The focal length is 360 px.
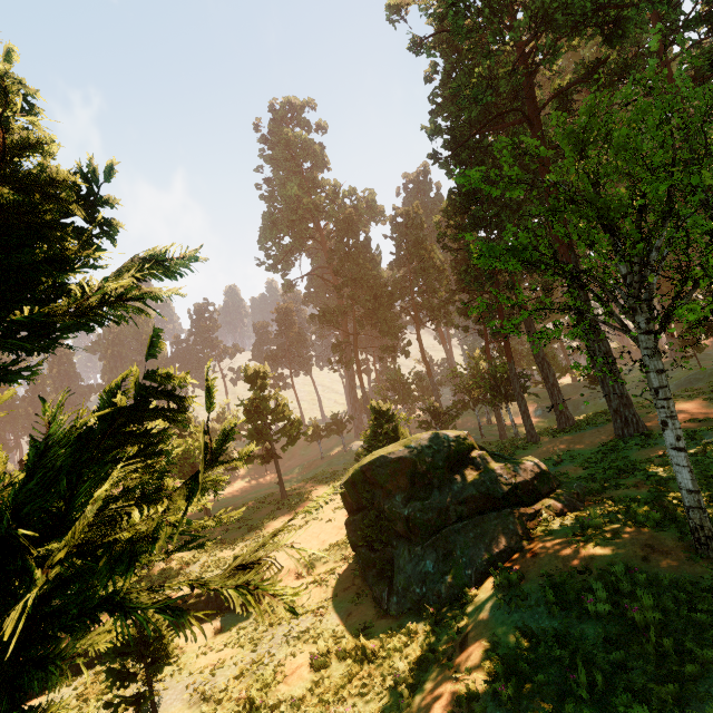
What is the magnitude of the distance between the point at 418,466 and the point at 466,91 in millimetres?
22055

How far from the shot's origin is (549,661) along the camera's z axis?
22.5 ft

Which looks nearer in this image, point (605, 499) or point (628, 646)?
point (628, 646)

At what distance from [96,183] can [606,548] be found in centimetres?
1218

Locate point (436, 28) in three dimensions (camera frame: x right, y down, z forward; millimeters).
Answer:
(7049, -29033, 31547)

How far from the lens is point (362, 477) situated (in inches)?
517

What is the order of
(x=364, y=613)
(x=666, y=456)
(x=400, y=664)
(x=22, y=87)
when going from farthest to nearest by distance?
1. (x=666, y=456)
2. (x=364, y=613)
3. (x=400, y=664)
4. (x=22, y=87)

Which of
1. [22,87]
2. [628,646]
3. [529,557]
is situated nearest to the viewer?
[22,87]

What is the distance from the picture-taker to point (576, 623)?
7293 millimetres

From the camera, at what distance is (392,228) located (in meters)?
47.0

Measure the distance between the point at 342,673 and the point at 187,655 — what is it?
6457 millimetres

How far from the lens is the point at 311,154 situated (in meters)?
52.6

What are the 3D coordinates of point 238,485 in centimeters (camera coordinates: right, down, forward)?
(-1544, 1691, 4684)

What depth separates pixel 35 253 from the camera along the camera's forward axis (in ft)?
10.9

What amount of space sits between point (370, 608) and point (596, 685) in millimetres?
7503

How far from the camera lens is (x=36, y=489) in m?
1.99

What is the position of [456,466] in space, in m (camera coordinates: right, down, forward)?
(3.44, 3.79, 12.31)

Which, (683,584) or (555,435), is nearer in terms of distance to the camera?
(683,584)

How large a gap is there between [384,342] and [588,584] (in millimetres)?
52699

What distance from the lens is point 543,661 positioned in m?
6.86

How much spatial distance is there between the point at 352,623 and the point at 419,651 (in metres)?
3.26

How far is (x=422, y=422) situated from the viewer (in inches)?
1314

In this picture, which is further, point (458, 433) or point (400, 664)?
point (458, 433)
